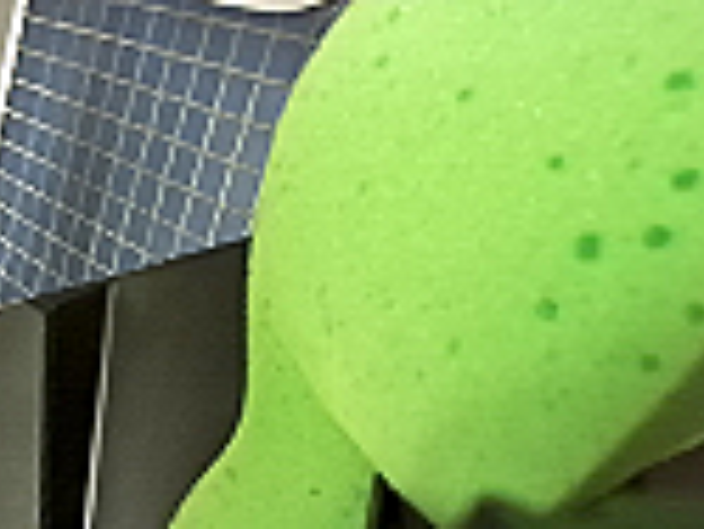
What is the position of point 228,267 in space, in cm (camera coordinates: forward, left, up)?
(31.0, 7.9, -0.2)

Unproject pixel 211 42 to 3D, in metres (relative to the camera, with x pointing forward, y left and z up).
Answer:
(0.598, 0.173, 0.273)

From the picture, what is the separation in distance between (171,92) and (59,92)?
0.24 meters

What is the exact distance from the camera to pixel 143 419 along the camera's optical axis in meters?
0.32

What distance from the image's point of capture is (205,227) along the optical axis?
59.9 cm

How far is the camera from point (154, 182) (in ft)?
2.09

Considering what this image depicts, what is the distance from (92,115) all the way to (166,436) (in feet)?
1.85

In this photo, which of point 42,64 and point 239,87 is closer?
point 239,87

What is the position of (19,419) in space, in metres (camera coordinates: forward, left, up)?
(0.326, 0.227, -0.106)

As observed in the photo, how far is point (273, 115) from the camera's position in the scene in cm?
55.9

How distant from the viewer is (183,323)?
320 millimetres

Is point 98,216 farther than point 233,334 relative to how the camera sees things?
Yes

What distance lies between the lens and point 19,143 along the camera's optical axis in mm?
775

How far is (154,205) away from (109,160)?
4.43 inches

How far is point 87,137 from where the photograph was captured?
0.70 m

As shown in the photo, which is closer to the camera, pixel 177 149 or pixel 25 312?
pixel 25 312

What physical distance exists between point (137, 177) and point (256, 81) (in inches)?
8.56

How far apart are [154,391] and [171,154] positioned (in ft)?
1.29

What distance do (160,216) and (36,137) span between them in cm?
30.6

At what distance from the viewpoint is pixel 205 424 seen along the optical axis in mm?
293

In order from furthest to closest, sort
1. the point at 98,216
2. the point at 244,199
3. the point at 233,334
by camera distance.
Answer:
1. the point at 98,216
2. the point at 244,199
3. the point at 233,334

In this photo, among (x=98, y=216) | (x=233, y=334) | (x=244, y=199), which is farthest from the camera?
(x=98, y=216)

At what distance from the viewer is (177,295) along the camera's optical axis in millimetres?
328
